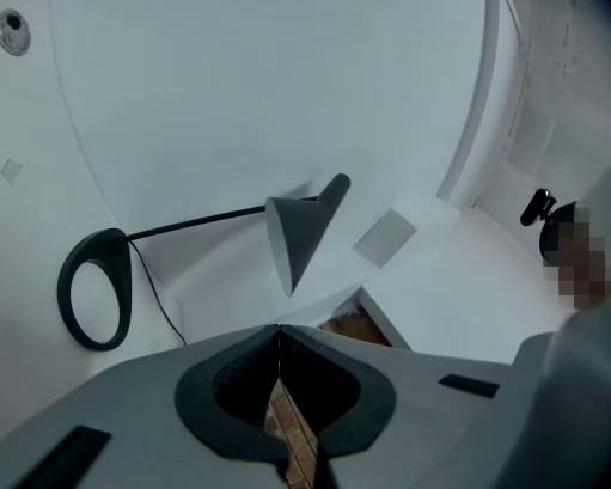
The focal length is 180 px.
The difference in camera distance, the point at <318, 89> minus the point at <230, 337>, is 20.2cm.
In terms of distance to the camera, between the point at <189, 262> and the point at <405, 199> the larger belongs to the point at <405, 199>.
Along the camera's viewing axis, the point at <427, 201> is 81.8cm out.
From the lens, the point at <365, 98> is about 34.4cm away.
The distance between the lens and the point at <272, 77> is 23.4cm.
